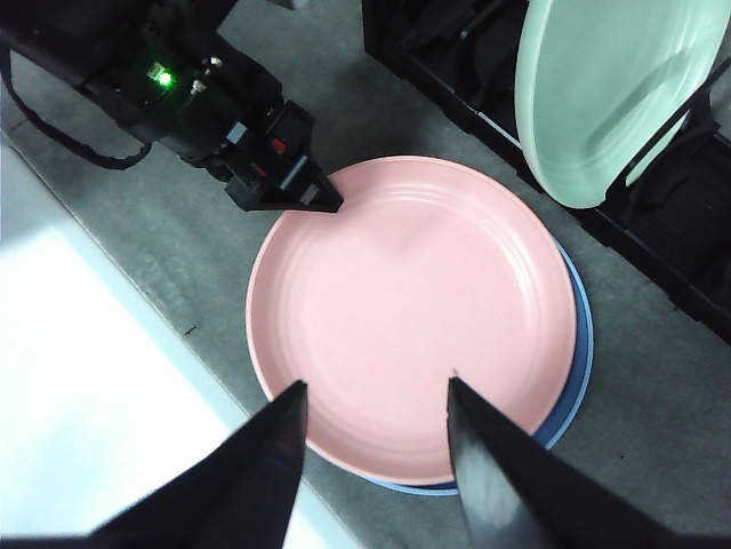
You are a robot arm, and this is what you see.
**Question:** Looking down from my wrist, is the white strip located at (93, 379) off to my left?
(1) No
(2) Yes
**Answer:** 2

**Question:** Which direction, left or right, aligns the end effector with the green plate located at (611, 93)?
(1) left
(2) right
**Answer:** 2

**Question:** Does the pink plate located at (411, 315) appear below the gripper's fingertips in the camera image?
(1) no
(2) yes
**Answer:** 1

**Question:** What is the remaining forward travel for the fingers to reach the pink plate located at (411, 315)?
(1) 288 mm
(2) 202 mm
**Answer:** 2

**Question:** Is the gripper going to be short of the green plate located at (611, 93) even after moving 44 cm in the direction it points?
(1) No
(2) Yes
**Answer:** 1

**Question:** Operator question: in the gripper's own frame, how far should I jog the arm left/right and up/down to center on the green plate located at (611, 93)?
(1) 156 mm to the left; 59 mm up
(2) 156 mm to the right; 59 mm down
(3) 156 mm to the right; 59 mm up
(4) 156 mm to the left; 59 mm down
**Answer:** 3

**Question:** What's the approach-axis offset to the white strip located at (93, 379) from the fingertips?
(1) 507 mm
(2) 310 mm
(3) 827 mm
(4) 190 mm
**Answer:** 4

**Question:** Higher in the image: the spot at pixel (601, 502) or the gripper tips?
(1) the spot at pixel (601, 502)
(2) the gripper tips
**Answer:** 2

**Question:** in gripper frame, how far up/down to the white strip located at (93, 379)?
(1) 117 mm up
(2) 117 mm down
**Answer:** 2

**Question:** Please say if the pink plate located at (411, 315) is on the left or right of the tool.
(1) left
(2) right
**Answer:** 2

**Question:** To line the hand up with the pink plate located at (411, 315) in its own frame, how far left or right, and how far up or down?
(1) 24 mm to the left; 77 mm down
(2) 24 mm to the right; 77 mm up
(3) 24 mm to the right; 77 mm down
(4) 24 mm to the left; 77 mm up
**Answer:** 3

